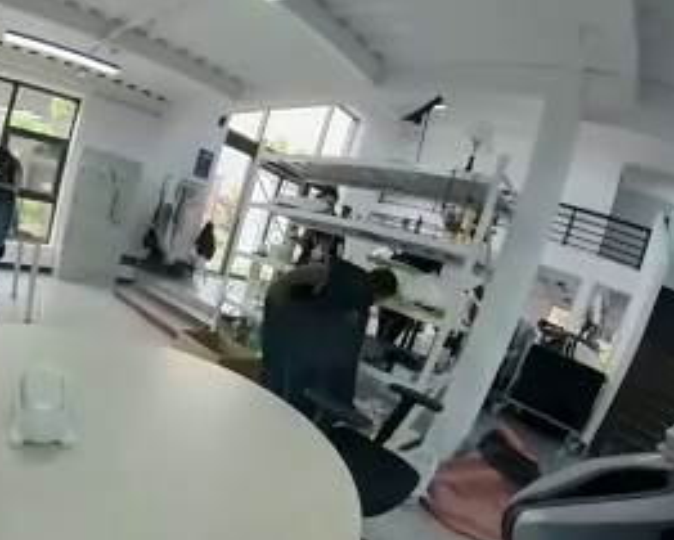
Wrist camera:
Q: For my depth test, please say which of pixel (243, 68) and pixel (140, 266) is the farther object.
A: Pixel (140, 266)
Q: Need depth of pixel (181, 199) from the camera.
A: Approximately 597 cm
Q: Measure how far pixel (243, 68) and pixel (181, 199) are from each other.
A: Approximately 261 cm
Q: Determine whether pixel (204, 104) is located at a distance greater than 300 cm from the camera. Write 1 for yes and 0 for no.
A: 1
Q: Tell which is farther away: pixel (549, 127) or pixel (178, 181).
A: Pixel (178, 181)
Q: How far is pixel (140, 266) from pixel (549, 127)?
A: Approximately 553 cm
